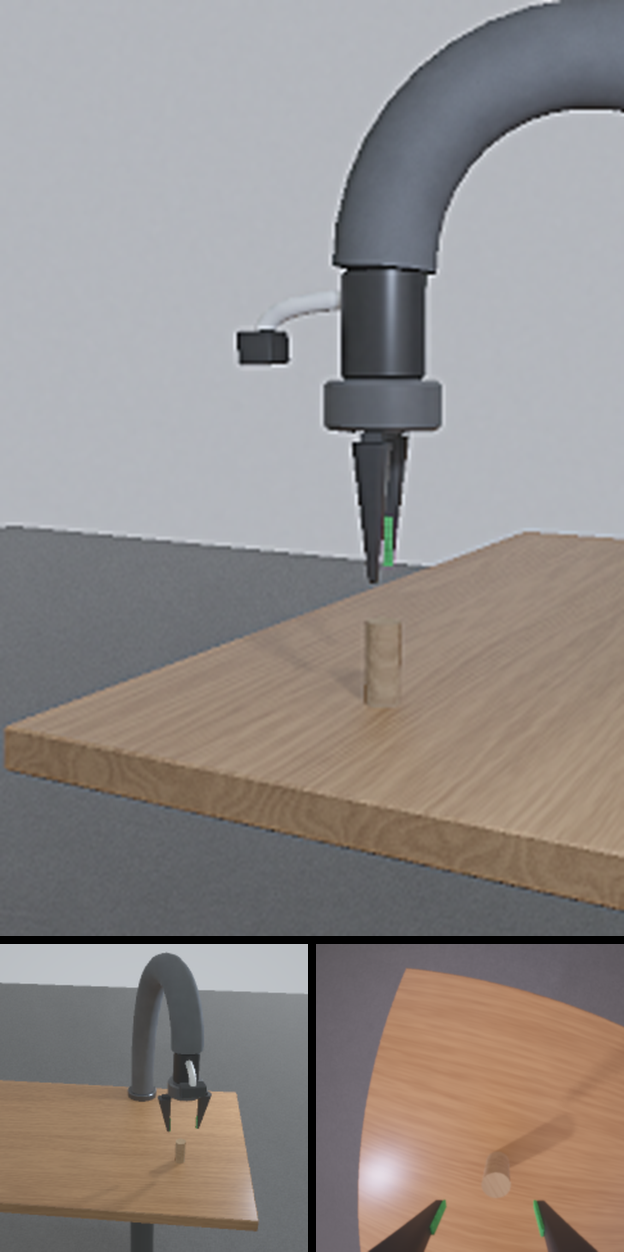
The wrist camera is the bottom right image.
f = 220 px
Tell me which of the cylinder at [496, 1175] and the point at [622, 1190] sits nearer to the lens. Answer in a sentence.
Of the point at [622, 1190] and the cylinder at [496, 1175], the one nearer the lens is the cylinder at [496, 1175].

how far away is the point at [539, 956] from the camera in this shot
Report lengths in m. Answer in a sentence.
The point at [539, 956] is at a depth of 0.879 m.

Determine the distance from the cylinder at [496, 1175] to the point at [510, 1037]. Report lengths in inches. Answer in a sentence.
Between the cylinder at [496, 1175] and the point at [510, 1037], the distance is 5.4 in.

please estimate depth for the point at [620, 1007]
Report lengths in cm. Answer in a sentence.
The point at [620, 1007] is at a depth of 83.6 cm.

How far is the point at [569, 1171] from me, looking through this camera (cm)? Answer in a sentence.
Measured from the camera, the point at [569, 1171] is 22.2 cm away.

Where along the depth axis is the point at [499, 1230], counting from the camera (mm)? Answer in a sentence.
Measured from the camera, the point at [499, 1230] is 240 mm away.

